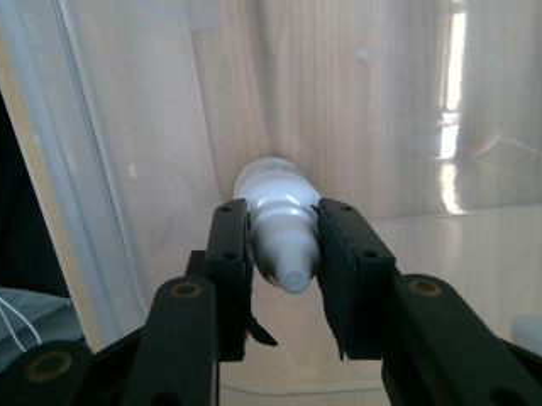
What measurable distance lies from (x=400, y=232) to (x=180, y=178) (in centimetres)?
10.5

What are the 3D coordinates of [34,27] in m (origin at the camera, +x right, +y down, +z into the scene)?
(-0.097, -0.072, 0.146)

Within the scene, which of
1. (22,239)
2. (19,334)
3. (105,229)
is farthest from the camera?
(19,334)

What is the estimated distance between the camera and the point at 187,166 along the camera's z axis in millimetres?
164

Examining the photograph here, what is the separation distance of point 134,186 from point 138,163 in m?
0.012

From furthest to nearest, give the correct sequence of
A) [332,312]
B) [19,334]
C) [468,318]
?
[19,334] → [332,312] → [468,318]

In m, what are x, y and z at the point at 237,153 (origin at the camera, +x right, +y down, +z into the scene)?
(-0.015, -0.022, 0.162)

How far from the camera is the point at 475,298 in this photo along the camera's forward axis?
185 mm

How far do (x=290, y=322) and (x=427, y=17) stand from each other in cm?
15.0

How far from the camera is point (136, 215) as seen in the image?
0.567ft

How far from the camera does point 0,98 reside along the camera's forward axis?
0.649 feet

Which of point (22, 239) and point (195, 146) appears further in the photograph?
point (22, 239)

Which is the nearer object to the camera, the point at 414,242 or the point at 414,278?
the point at 414,278

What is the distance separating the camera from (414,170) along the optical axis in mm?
164

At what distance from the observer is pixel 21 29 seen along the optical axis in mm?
146

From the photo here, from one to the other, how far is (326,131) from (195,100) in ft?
0.187

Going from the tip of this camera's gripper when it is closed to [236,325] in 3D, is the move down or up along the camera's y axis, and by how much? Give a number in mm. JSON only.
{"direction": "down", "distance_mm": 19}

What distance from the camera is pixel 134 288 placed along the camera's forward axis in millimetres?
186

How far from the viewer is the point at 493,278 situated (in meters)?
0.181

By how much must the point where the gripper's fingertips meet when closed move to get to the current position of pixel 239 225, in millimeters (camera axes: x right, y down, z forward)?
(-11, -1, -23)

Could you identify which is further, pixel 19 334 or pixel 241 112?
pixel 19 334

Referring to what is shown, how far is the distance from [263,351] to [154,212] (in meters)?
0.094

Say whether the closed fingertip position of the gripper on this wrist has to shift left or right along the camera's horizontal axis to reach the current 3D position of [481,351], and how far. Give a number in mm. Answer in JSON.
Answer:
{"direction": "right", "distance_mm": 28}

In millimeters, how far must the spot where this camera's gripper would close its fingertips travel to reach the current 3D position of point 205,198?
66

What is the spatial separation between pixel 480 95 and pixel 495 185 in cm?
4.0

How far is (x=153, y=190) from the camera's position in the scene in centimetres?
16.8

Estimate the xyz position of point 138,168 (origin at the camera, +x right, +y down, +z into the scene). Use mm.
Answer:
(-61, -16, 165)
